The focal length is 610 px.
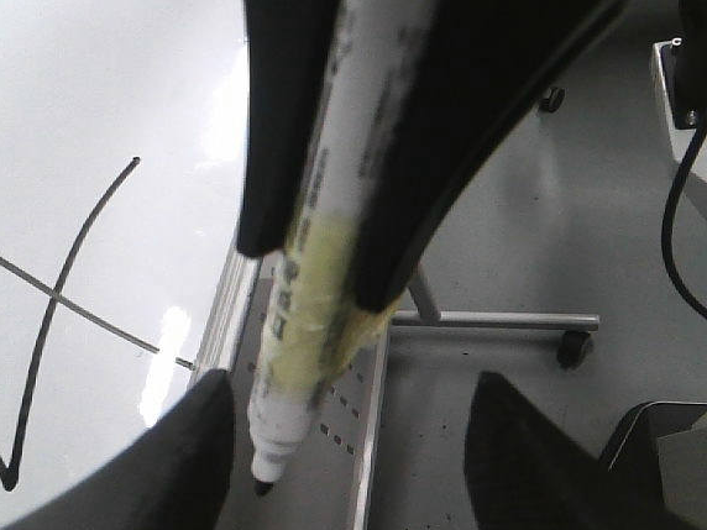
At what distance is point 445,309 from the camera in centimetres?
124.9

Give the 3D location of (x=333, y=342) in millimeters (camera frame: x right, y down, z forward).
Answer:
(-4, 14, 114)

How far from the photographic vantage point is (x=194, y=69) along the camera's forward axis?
0.38m

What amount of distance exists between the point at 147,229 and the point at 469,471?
259mm

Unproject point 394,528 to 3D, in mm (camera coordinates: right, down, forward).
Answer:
(71, 452, 1075)

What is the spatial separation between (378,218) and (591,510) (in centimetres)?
5.1

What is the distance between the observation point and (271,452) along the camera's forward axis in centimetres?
13.1

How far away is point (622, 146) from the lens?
1.33m

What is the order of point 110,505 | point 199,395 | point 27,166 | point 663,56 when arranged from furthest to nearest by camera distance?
point 663,56
point 27,166
point 199,395
point 110,505

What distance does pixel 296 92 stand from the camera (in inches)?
3.74

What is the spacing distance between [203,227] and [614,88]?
4.370ft

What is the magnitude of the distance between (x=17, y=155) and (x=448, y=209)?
0.29 meters

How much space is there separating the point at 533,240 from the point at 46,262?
1.11m

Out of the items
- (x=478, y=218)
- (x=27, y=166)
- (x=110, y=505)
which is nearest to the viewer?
(x=110, y=505)

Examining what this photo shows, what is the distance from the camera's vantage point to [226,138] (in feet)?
1.23

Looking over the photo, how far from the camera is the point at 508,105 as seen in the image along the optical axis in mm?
85

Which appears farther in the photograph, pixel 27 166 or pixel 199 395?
pixel 27 166

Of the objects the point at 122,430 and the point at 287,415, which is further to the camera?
the point at 122,430

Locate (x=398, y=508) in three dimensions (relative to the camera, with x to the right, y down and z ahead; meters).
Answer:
(0.079, 0.424, 1.089)

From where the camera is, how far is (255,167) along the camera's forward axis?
0.10 metres

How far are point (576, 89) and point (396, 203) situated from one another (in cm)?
149.8

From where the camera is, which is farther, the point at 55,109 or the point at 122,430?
the point at 55,109

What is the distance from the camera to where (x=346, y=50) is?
8.8 centimetres
